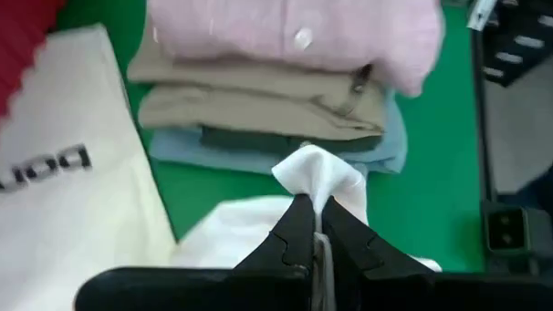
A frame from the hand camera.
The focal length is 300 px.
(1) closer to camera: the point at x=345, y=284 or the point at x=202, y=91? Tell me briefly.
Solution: The point at x=345, y=284, I think.
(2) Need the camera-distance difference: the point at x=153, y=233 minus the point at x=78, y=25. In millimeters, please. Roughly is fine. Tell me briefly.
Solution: My estimate is -84 mm.
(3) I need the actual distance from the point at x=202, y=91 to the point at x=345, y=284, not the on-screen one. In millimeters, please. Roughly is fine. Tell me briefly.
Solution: Looks like 228 mm.
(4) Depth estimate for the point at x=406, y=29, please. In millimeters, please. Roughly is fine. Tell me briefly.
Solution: Looks like 236 mm.
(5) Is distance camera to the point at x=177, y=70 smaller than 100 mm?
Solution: no
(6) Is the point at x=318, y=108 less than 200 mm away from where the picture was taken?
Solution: no
